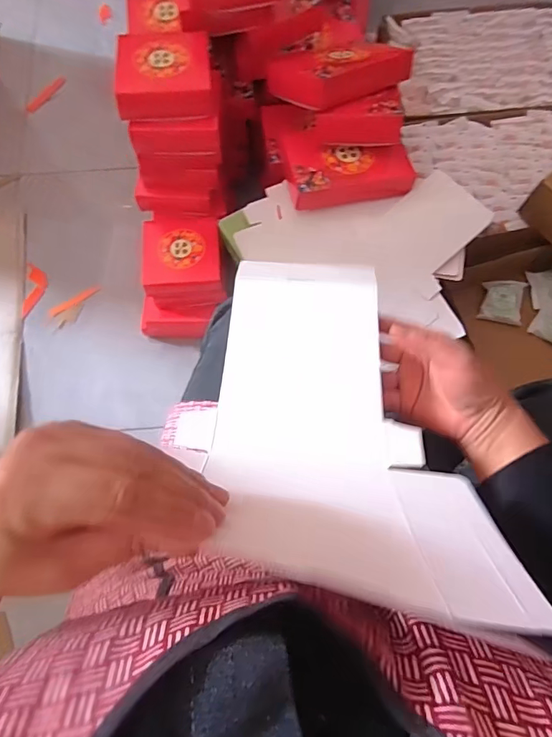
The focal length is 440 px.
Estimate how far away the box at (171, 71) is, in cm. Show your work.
Edge pixels: (114, 78), (212, 78)
Real span ≈ 14.0 cm
Span in the image = 212 - 114 = 98 px
Distance = focal length × real span / span in the image = 440 × 14.0 / 98 = 62.9 cm
